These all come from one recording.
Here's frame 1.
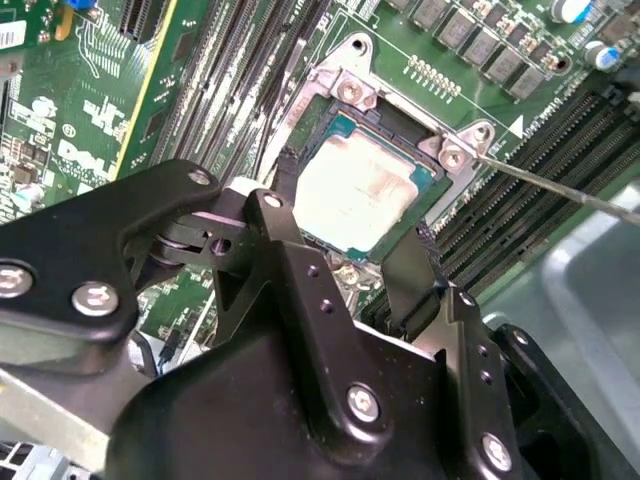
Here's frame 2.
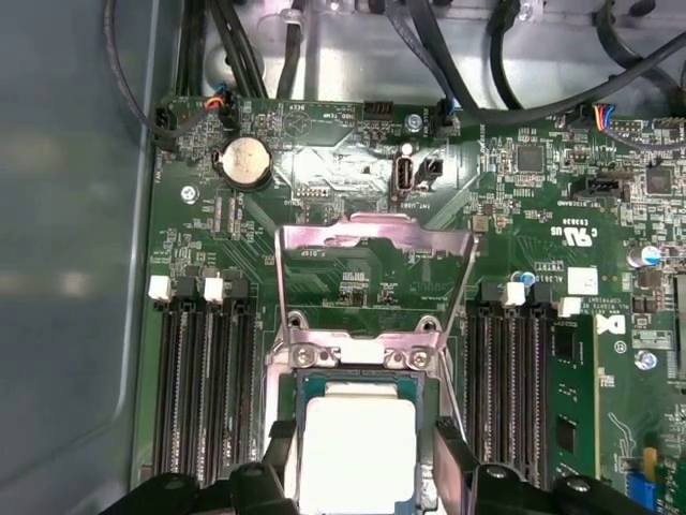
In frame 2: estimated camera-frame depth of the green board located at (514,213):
18.3 cm
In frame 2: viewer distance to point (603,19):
18.0 cm
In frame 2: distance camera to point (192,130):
18.3 cm
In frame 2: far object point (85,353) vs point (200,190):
point (200,190)
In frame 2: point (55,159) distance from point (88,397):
7.8 cm
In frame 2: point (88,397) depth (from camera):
14.1 cm
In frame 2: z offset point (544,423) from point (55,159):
5.0 cm
